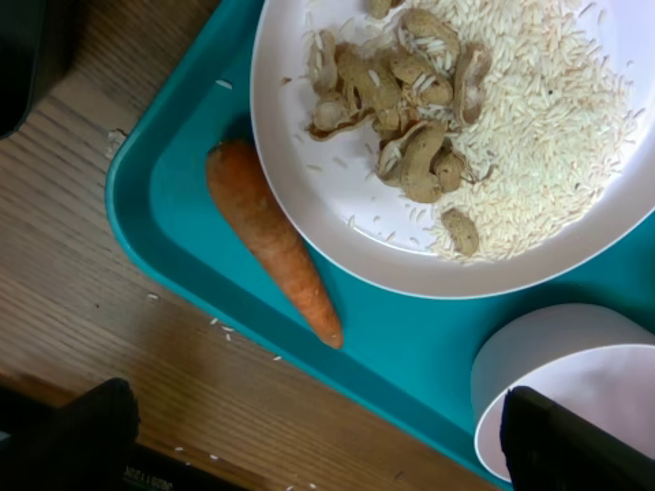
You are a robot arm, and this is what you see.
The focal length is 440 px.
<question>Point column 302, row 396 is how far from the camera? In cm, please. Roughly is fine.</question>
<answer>29 cm</answer>
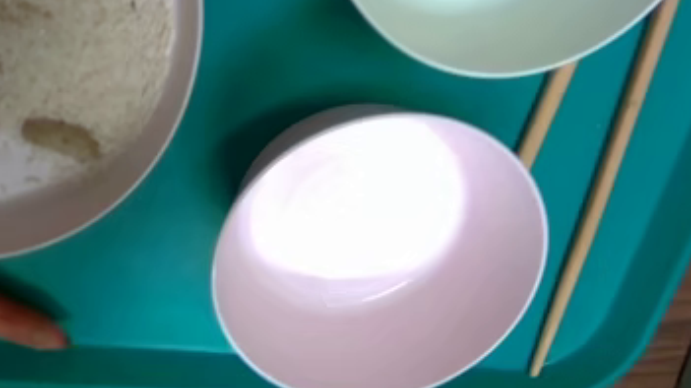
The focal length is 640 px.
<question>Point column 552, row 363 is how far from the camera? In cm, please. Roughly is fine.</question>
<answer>33 cm</answer>
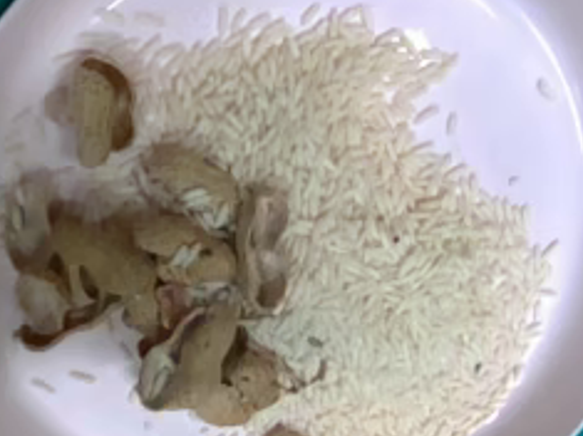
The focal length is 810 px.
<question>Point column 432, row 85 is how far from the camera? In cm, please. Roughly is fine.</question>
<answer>21 cm</answer>
